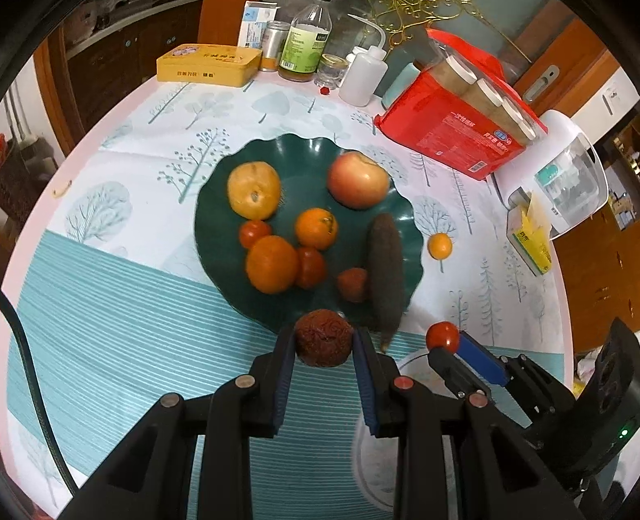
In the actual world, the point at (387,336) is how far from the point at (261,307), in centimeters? 10.8 cm.
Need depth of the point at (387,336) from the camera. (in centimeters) 20.0 cm.
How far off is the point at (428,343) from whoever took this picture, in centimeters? 16.2 cm.
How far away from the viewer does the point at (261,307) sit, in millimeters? 197 mm.
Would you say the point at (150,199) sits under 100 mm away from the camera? No.
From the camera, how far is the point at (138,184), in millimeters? 223 mm.
